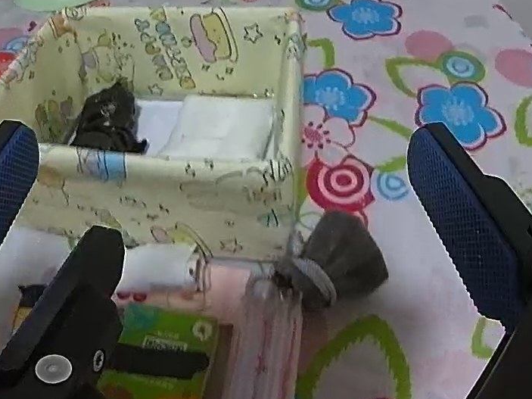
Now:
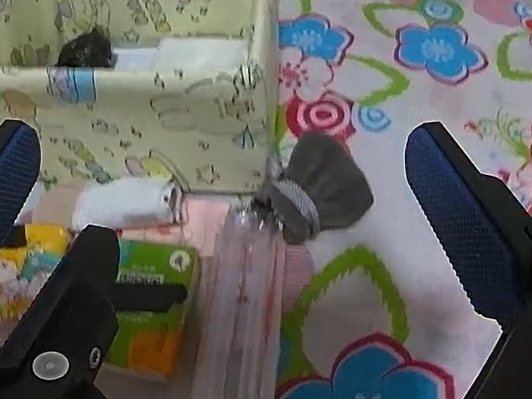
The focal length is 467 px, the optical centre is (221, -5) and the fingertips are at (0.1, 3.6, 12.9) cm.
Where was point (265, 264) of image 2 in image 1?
[283, 336]
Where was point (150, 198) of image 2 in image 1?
[176, 271]
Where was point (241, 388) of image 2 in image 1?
out of view
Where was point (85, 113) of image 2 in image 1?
[114, 190]
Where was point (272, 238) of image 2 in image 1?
[291, 311]
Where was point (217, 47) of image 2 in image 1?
[242, 109]
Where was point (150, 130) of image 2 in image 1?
[178, 208]
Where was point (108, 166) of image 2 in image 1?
[134, 233]
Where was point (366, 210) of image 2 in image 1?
[380, 284]
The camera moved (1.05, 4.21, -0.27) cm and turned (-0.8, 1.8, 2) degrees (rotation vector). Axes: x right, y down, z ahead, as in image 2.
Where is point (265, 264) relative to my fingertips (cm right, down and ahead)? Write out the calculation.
In image 1: (283, 336)
Lens distortion: too large to triangulate
Depth ≈ 19.1 cm
Right of the camera ≈ 2.0 cm
Down from the camera ≈ 12.5 cm
From the fingertips = (right, down, depth) - fingertips = (2.0, 12.5, 19.1) - (0.1, 3.6, 12.9) = (1.9, 8.9, 6.2) cm
Would the fingertips close on that exact spot? no
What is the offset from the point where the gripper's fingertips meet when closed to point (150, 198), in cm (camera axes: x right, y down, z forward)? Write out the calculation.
In image 1: (176, 271)
Lens distortion: too large to triangulate
Depth ≈ 23.0 cm
Right of the camera ≈ -3.8 cm
Down from the camera ≈ 10.8 cm
From the fingertips = (right, down, depth) - fingertips = (-3.8, 10.8, 23.0) - (0.1, 3.6, 12.9) = (-3.9, 7.2, 10.1) cm
Would the fingertips close on that exact spot? no
